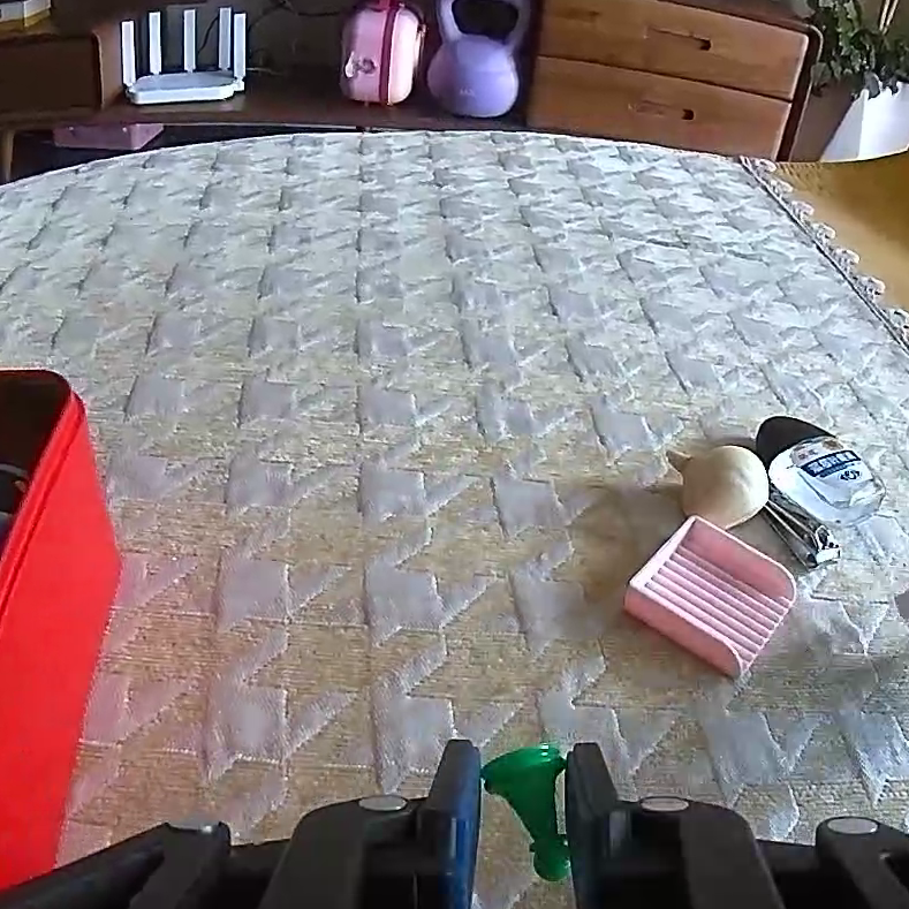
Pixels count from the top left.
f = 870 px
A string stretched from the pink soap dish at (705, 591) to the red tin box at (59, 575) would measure 18 cm.
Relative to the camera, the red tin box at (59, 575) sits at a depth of 18 cm.
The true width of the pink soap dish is 4 cm.
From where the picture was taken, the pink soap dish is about 26 cm away.
